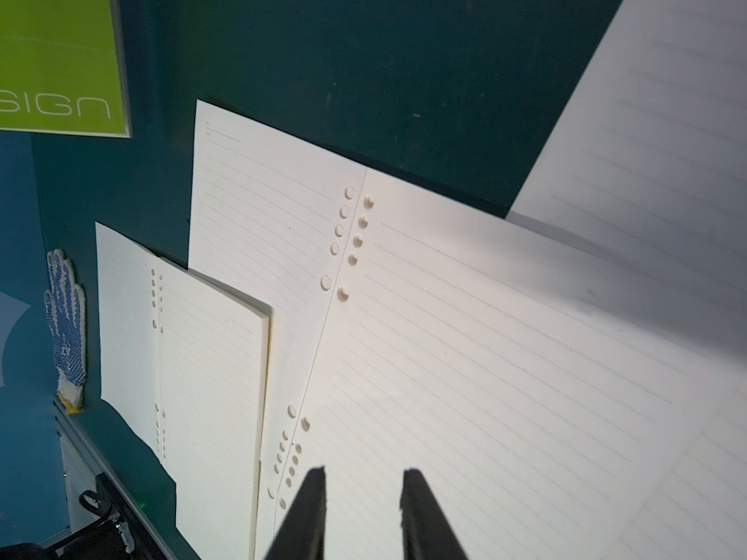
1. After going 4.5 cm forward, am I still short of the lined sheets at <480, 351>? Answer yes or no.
Yes.
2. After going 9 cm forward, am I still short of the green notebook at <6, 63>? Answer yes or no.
Yes.
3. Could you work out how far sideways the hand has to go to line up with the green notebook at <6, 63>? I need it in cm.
About 22.8 cm to the left.
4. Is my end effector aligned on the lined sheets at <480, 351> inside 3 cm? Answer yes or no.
No.
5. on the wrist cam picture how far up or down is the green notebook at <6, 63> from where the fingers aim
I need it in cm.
I'd say 11.4 cm up.
